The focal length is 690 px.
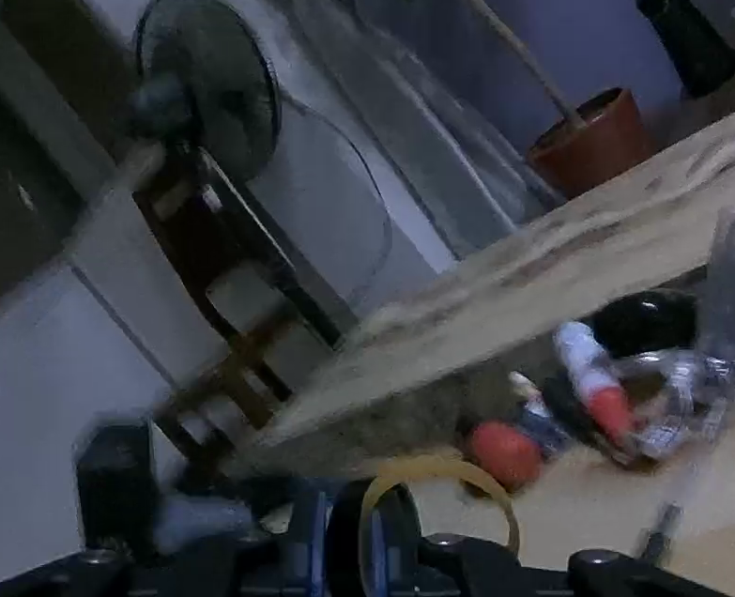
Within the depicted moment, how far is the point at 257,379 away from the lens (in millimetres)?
2093

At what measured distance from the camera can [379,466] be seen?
19.99 inches

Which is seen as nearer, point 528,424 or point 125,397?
point 528,424

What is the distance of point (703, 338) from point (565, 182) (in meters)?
1.005

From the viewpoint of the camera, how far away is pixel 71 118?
9.379ft

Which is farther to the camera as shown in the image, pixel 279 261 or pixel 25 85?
pixel 25 85

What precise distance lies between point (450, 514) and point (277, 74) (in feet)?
3.973

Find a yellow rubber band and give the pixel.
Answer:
(441, 468)

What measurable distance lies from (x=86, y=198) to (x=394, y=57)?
192.5 cm

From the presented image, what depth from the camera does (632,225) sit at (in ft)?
1.825

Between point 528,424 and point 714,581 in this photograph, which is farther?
point 528,424

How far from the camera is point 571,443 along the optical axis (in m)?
0.354

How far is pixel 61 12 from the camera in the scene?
103.25 inches

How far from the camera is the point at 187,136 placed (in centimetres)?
134.3

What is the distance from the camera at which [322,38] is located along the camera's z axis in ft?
4.688

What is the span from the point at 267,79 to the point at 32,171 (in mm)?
1908

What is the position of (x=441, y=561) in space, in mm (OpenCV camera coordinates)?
(11, 38, 96)

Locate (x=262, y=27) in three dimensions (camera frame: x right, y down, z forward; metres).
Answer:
(-0.222, -0.584, 1.423)
